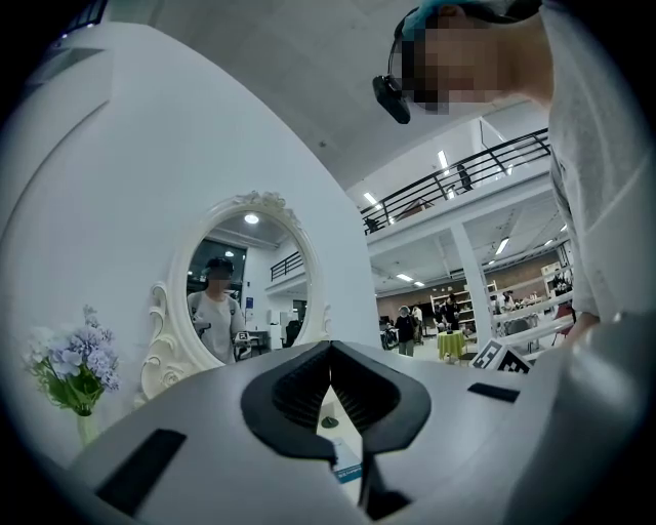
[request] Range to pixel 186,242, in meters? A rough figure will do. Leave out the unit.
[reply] 0.3
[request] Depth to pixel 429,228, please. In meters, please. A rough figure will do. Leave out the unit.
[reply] 2.6
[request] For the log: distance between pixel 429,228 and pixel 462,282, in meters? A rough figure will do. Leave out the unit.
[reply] 5.1
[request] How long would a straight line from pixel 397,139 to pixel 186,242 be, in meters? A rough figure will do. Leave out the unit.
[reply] 4.9
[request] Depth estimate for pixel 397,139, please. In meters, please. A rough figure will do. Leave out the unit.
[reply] 3.3
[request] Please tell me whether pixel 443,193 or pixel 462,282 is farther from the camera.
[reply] pixel 462,282
